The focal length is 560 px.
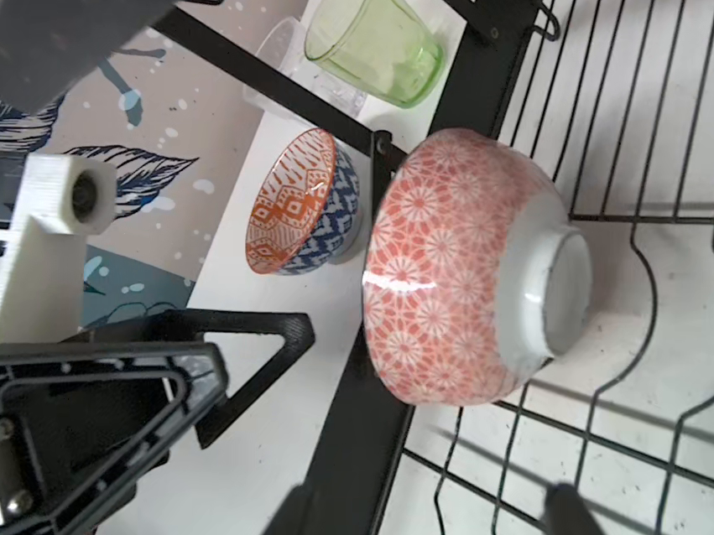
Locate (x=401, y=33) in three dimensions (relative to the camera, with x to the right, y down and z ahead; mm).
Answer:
(35, -168, 411)

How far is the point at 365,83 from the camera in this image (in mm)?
433

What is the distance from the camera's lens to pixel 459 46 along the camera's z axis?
0.299 m

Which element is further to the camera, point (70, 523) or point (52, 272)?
point (52, 272)

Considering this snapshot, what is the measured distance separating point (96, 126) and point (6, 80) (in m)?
0.621

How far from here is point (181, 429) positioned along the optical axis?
0.199 meters

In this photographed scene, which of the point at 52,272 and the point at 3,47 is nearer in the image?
the point at 3,47

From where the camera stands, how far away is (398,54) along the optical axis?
1.361 ft

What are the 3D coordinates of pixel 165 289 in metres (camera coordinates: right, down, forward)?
(-0.235, 0.020, 0.767)

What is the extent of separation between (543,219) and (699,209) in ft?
0.247

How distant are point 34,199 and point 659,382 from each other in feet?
0.858

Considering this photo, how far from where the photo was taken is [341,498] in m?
0.283

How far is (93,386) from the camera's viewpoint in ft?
0.751

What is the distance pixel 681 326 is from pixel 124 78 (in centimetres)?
69.7

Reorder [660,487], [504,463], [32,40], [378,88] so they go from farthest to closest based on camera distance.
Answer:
[378,88]
[504,463]
[660,487]
[32,40]

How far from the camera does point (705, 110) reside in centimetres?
23.4

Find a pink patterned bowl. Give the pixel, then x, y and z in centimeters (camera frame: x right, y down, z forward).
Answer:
(456, 268), at (3.7, 0.0, 20.2)

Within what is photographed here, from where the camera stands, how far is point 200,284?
0.699 m
